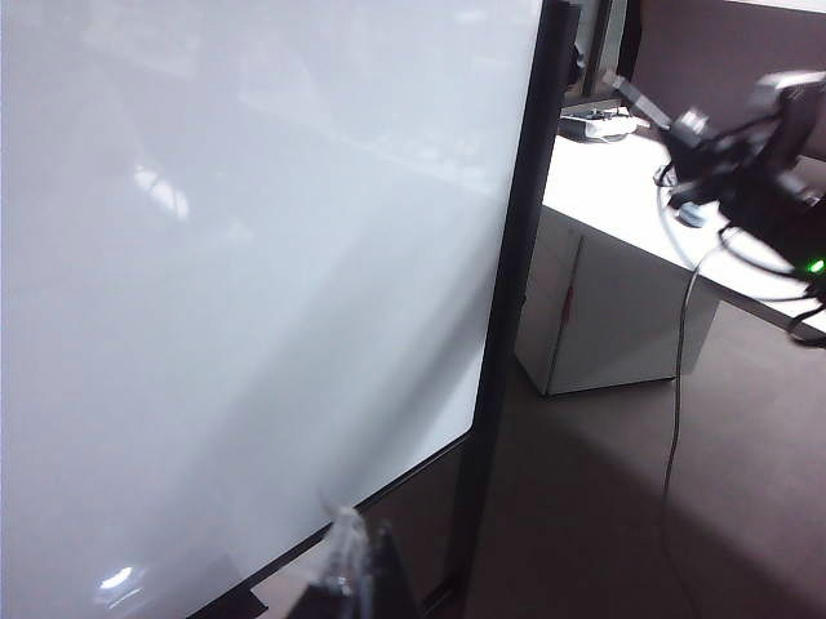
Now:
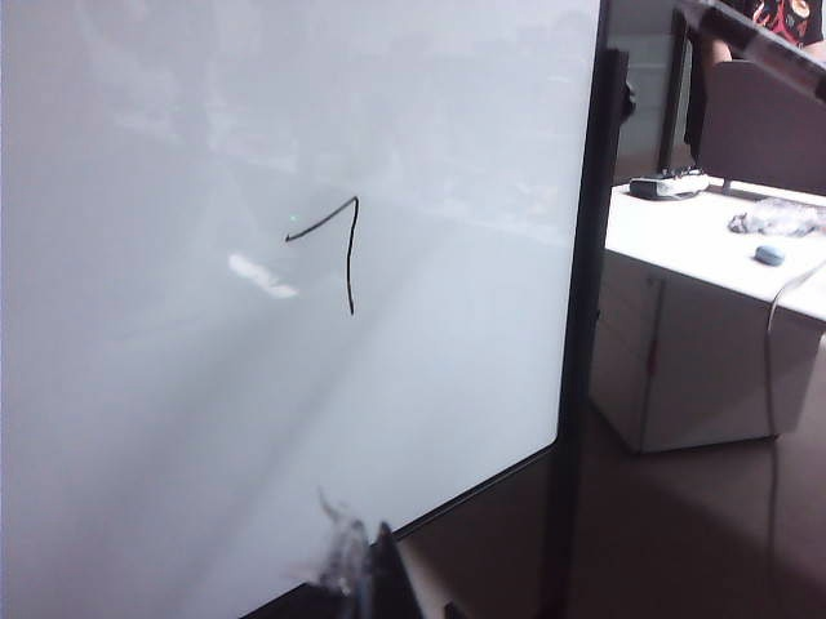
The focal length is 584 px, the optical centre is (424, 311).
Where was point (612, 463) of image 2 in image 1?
[521, 404]
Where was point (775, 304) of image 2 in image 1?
[696, 273]
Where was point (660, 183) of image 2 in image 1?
[588, 124]
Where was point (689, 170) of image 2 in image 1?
[618, 110]
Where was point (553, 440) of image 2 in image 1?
[468, 428]
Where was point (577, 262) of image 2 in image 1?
[506, 245]
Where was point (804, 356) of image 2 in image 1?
[707, 305]
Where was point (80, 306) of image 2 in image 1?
out of view
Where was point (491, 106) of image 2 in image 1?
[416, 68]
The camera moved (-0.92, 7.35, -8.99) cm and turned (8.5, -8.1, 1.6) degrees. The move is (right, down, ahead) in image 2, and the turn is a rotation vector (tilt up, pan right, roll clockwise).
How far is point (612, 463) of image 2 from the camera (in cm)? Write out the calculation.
In image 1: (521, 404)
Lens distortion: small
Without the rotation = (521, 404) rotated by (-8.5, 8.1, -1.6) degrees = (618, 497)
Shift in y = 497 - 463 = 34 px
Pixels from centre = 497 - 311 = 186 px
Depth = (focal length * move down - pixels from centre * move ahead) / shift = (584 * 7.35 - 186 * (-8.99)) / 34 = (4292.4 - (-1672.14)) / 34 = 5964.54 / 34 = 175.4 cm
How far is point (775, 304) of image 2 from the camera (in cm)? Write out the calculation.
In image 1: (696, 273)
Lens distortion: small
Without the rotation = (696, 273) rotated by (-8.5, 8.1, -1.6) degrees = (804, 351)
Shift in y = 351 - 304 = 47 px
Pixels from centre = 351 - 311 = 40 px
Depth = (focal length * move down - pixels from centre * move ahead) / shift = (584 * 7.35 - 40 * (-8.99)) / 47 = (4292.4 - (-359.6)) / 47 = 4652 / 47 = 99.0 cm
